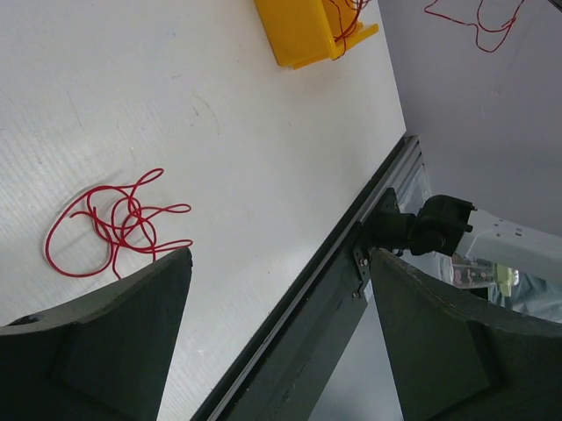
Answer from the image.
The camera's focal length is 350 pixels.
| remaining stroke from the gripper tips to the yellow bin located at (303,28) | 304 mm |
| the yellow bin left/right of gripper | right |
